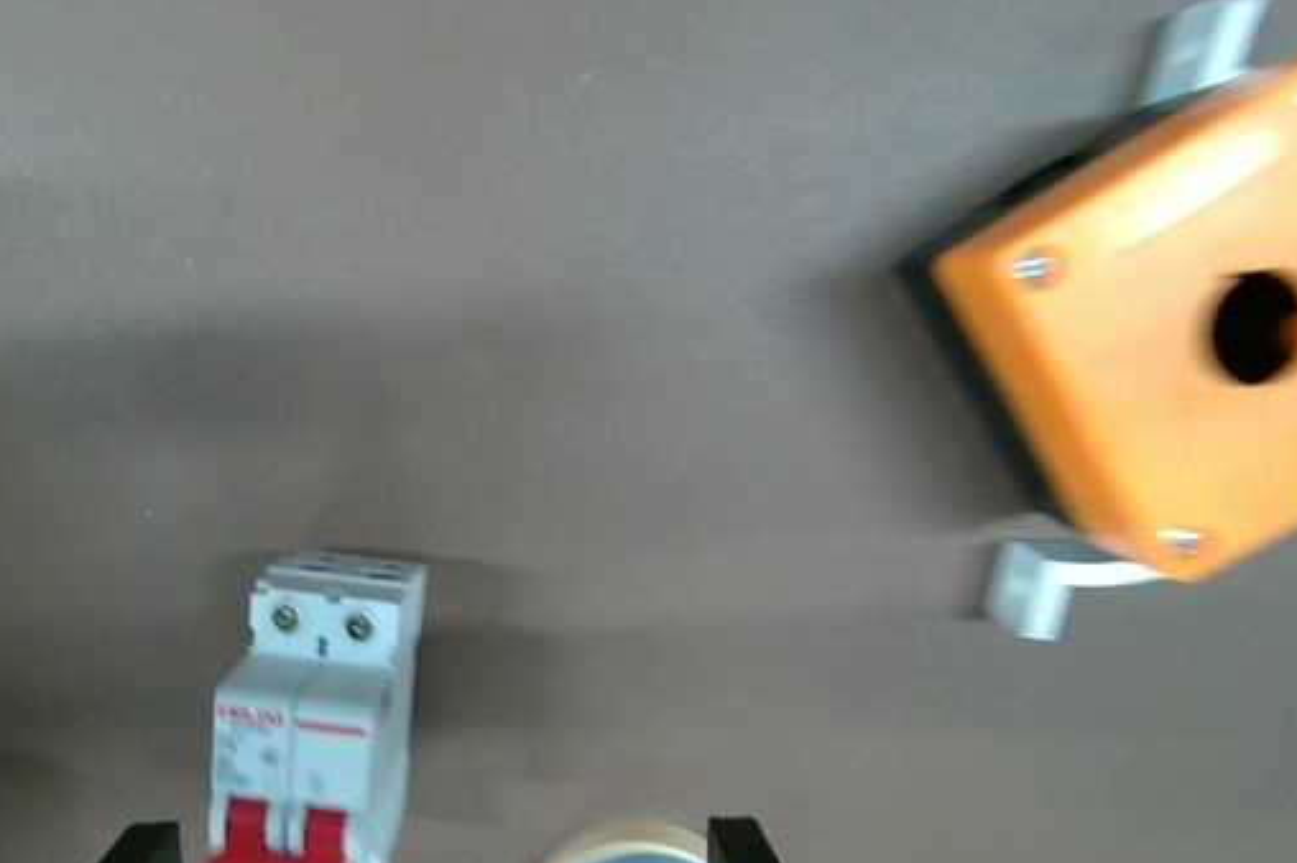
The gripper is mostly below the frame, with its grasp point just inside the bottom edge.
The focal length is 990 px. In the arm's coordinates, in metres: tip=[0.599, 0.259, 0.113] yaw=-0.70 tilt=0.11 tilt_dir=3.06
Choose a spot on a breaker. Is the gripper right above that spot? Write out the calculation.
Breaker: at (312, 711)
Going straight down, the gripper lands at: (502, 628)
Error right in the picture: about -0.037 m
Error up in the picture: about 0.002 m
Picture right, in the arm's axes = (cos(yaw), sin(yaw)) = (cos(-0.70), sin(-0.70)) = (0.765, -0.644)
Picture up, in the arm's axes = (-sin(yaw), cos(yaw)) = (0.644, 0.765)
Move = error right * picture right + error up * picture up = -0.037 * (0.765, -0.644) + 0.002 * (0.644, 0.765) = (-0.027, 0.025) m
Target = tip + move = (0.599, 0.259) + (-0.027, 0.025) = (0.572, 0.284) m
Distance to move = sqrt((-0.027)^2 + 0.025^2) = 0.037 m
Lined up (within 0.02 m)? 0.037 >= 0.02, so no
